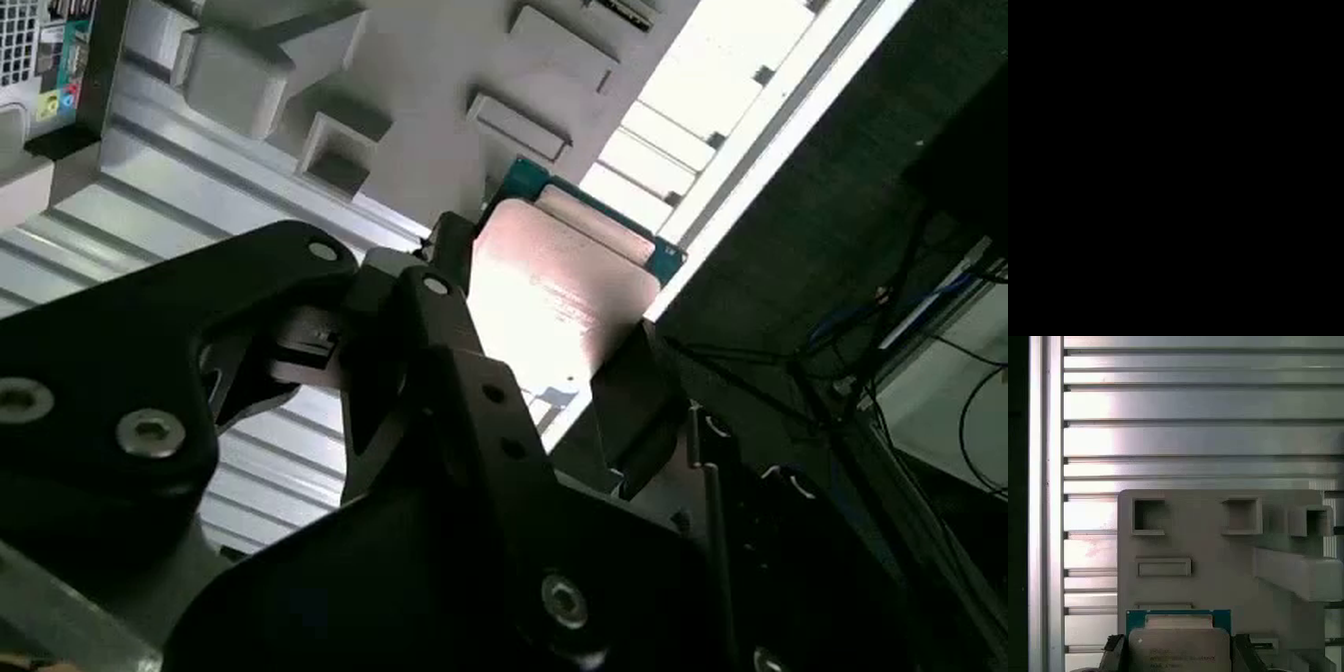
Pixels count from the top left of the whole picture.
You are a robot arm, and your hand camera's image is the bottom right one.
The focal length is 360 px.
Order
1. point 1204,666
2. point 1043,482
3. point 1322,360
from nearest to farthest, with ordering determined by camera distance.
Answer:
point 1204,666 < point 1043,482 < point 1322,360

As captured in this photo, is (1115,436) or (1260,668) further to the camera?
(1115,436)

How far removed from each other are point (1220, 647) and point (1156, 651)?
26 millimetres

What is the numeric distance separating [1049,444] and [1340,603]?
262 millimetres

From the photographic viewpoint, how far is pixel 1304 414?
29.5 cm

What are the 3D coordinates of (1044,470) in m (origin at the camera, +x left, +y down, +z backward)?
(0.104, -0.026, -0.277)

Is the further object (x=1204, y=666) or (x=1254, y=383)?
(x=1254, y=383)

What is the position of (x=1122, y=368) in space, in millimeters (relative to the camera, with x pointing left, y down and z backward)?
(43, -110, -287)

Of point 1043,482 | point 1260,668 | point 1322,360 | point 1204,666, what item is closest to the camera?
point 1260,668

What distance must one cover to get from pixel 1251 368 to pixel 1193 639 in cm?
22.9

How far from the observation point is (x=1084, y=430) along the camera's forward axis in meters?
0.282

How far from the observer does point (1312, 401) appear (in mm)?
296

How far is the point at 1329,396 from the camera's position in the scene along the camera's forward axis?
0.977ft

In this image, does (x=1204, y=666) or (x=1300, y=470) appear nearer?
(x=1204, y=666)

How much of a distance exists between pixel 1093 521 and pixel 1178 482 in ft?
0.242

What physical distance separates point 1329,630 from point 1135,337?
28.1 cm

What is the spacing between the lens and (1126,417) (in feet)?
0.932

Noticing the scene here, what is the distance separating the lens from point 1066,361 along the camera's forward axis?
28.4 centimetres

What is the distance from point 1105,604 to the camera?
274 mm

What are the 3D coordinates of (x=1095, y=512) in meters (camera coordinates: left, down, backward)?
(0.064, 0.006, -0.277)

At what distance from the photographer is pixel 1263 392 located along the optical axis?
29.4 cm

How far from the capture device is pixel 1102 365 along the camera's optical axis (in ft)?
0.937

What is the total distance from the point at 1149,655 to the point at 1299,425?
22.5cm
